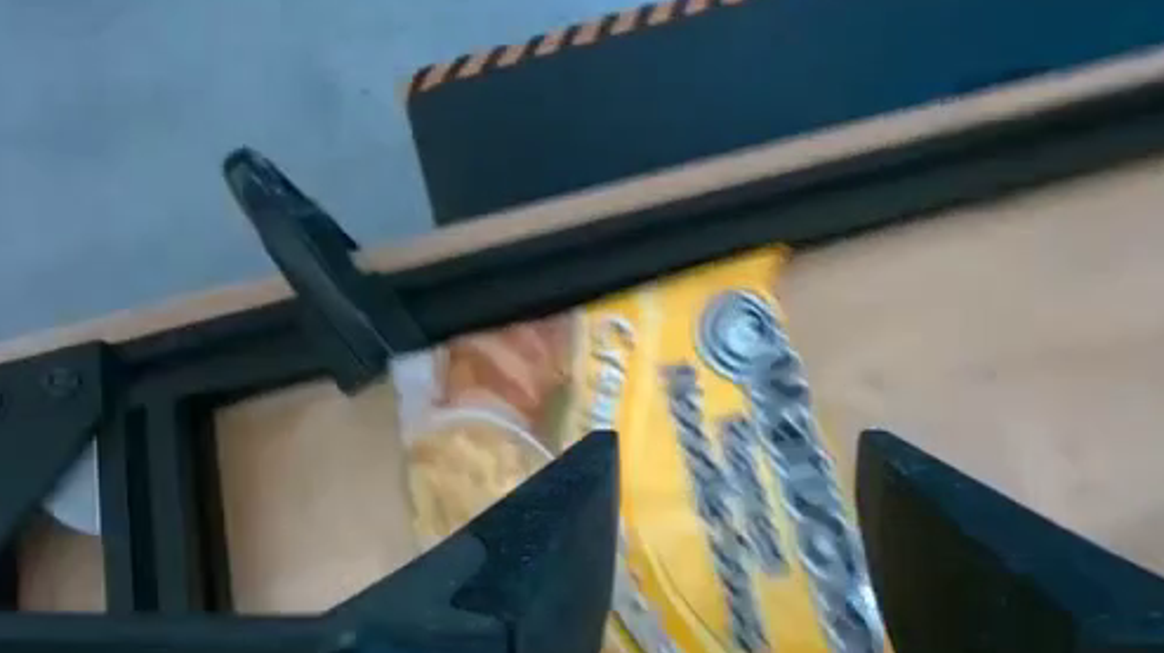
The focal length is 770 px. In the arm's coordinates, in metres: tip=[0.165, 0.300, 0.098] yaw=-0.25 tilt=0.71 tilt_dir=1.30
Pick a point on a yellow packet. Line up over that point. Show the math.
Yellow packet: pixel (729, 449)
Where the gripper would land: (703, 519)
Gap right in the picture ≈ 0.007 m
Gap up in the picture ≈ 0.017 m
Picture right, in the arm's axes = (cos(yaw), sin(yaw)) = (cos(-0.25), sin(-0.25)) = (0.969, -0.247)
Picture up, in the arm's axes = (-sin(yaw), cos(yaw)) = (0.247, 0.969)
Move = gap right * picture right + gap up * picture up = 0.007 * (0.969, -0.247) + 0.017 * (0.247, 0.969) = (0.011, 0.015) m
New position = tip + move = (0.165, 0.300) + (0.011, 0.015) = (0.176, 0.315) m
Distance to move = sqrt(0.011^2 + 0.015^2) = 0.019 m
Already lined up (within 0.02 m)? 0.019 < 0.02, so yes
